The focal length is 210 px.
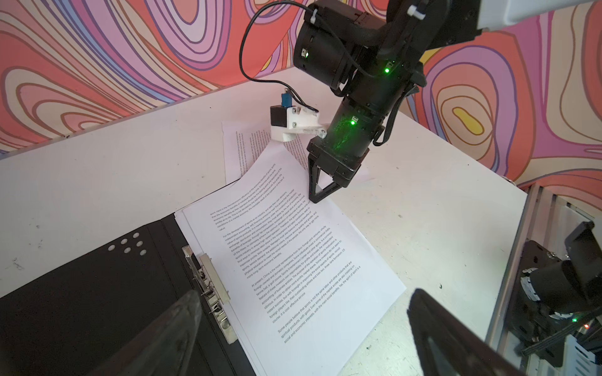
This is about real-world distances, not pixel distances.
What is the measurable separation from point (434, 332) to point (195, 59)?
2.080 feet

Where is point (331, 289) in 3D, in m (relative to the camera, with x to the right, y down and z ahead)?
(0.041, 0.143, 0.308)

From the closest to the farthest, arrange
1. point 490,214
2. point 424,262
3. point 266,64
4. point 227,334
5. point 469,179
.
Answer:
point 227,334
point 424,262
point 490,214
point 469,179
point 266,64

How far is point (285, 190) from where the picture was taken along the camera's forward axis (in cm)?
39.9

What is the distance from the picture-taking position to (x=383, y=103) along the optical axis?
24.7 cm

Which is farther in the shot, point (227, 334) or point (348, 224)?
point (348, 224)

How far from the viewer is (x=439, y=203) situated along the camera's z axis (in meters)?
0.441

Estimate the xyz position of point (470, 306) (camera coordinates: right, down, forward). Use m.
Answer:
(0.261, 0.177, 0.329)

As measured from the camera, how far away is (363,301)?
0.306 metres

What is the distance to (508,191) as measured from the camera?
496mm

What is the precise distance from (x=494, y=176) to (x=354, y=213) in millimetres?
401

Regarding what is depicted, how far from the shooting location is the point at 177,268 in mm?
294

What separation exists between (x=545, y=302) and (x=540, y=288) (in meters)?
0.022

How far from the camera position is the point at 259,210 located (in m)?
0.367

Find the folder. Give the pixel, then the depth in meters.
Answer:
(81,293), 0.262 meters

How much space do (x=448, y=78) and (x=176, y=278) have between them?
0.732m

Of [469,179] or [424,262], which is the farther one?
[469,179]

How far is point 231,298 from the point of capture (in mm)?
283
